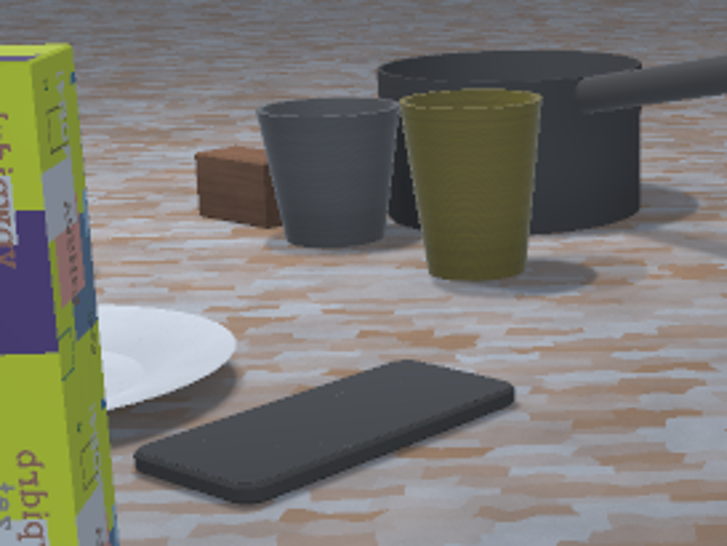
- the phone near <320, 430> vs the block near <238, 187> farther: the block
- the point at <238, 326> vs the point at <259, 422> farther: the point at <238, 326>
- the point at <427, 182> vs the point at <78, 379> farther: the point at <427, 182>
- the point at <496, 169> vs the point at <107, 217> farther: the point at <107, 217>
- distance camera to the point at <560, 137>: 1021 millimetres
- the block near <238, 187>–the point at <560, 137> distance: 213 millimetres
- Euclidean distance the point at <259, 422> to the phone near <320, 430>: 28 millimetres
